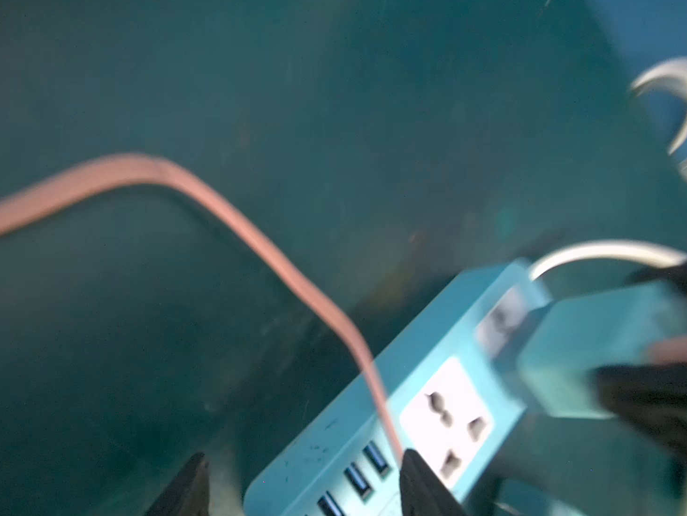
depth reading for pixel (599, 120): 0.27 metres
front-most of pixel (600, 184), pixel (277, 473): pixel (277, 473)
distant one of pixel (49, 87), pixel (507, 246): pixel (507, 246)
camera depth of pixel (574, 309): 0.15 metres
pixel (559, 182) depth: 0.23 metres
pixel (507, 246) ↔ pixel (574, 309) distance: 0.06 metres
